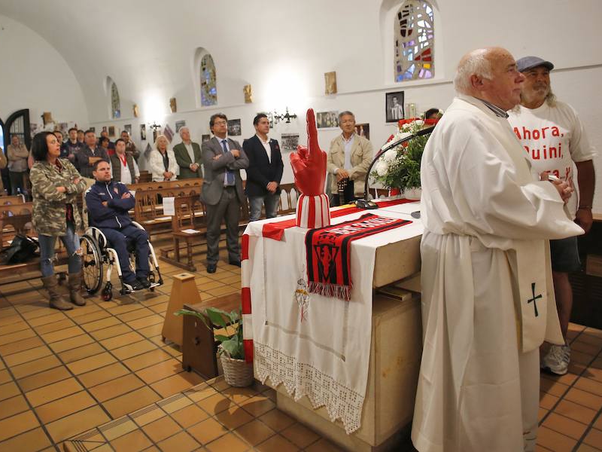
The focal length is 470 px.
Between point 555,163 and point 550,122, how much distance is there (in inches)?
9.5

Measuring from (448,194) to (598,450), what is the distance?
1.45 m

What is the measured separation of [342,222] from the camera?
2338mm

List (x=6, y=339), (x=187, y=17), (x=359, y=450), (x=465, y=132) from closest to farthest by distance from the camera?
(x=465, y=132)
(x=359, y=450)
(x=6, y=339)
(x=187, y=17)

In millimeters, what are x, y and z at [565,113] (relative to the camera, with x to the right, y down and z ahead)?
(1561, -664, 2773)

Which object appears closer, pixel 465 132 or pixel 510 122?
pixel 465 132

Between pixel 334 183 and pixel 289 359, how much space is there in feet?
12.3

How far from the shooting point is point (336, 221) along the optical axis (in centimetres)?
239

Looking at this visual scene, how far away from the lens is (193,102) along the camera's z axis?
10684mm

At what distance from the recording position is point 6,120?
13.7 meters

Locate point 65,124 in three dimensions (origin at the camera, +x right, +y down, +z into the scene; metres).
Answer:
(-7.28, -3.13, 14.68)

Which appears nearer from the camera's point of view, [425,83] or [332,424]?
[332,424]

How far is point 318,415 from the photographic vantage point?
2290mm

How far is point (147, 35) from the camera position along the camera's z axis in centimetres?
1047

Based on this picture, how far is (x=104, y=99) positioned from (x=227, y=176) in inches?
404

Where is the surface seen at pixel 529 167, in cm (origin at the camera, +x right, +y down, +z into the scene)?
(96, -24, 197)

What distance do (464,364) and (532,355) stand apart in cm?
40

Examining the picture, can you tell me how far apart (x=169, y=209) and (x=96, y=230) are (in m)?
1.12

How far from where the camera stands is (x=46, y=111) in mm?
14360

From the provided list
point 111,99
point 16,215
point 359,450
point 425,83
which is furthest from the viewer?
point 111,99

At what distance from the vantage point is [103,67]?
43.3ft

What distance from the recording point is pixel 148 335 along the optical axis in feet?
12.8

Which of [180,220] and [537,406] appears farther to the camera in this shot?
[180,220]
